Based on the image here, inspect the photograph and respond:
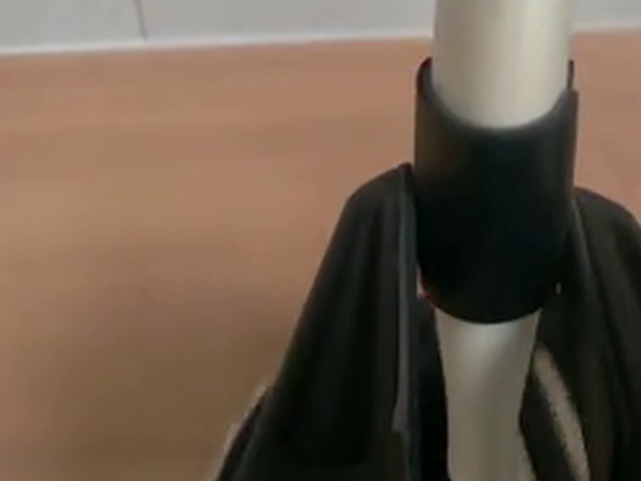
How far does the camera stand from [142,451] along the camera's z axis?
0.38 meters

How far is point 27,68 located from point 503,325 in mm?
544

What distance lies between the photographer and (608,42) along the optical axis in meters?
0.56

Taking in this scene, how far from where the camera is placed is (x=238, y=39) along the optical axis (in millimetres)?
627

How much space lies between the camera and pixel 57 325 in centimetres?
43.2

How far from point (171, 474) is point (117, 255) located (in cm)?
14.0

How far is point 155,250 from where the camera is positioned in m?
0.47

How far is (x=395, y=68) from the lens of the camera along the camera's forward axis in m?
0.60

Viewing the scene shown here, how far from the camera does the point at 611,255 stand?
95 mm

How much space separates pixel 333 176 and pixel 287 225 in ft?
0.17

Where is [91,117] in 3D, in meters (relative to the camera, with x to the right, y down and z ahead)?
(-0.142, -0.079, 0.552)

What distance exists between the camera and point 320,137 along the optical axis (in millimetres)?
542

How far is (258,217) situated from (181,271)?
57 mm

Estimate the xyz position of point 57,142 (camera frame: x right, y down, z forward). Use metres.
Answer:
(-0.157, -0.060, 0.533)

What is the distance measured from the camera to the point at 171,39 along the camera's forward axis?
62.5cm

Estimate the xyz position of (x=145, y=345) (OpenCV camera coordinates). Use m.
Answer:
(-0.083, 0.051, 0.422)
